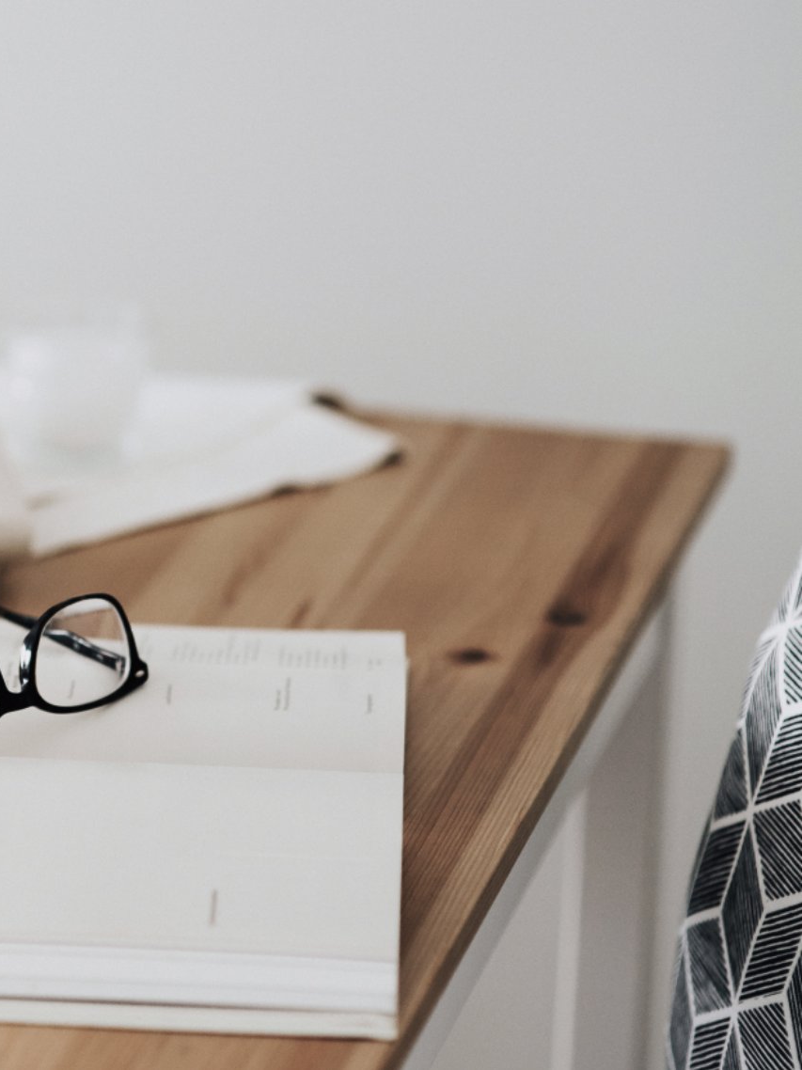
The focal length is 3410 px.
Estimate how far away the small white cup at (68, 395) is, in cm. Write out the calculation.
Opposite edges: (94, 309), (94, 465)
True size ≈ 8.5 cm
Size in pixels = 465 − 309 = 156 px
Depth = focal length × true size / size in pixels = 3410 × 8.5 / 156 = 185.8 cm
